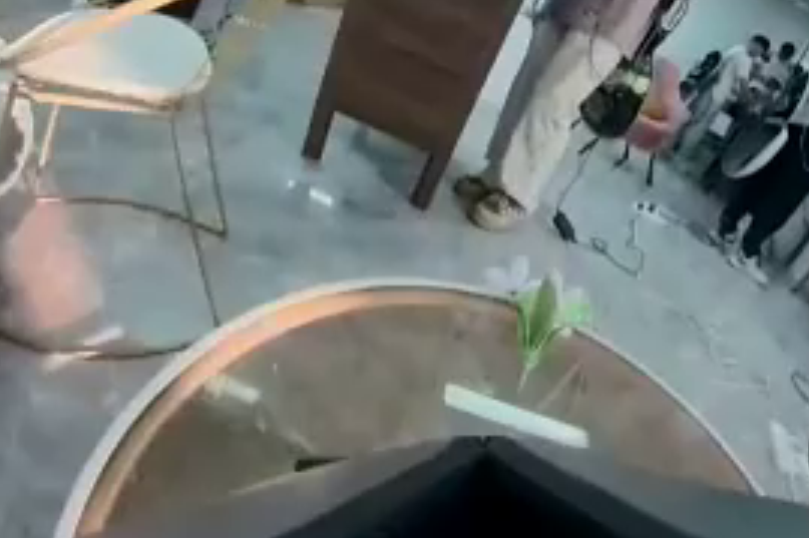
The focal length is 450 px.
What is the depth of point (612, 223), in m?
2.172
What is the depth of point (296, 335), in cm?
38.5
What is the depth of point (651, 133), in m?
2.962
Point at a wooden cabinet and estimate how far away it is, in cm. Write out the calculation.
Position in the image: (407, 55)
Endpoints: (333, 35), (476, 98)
Apparent size = √((476 - 333)² + (98 - 35)²) = 156 px
Real size ≈ 45.9 cm
Distance from the camera = focal length · real size / apparent size = 450 · 45.9 / 156 = 132.4 cm
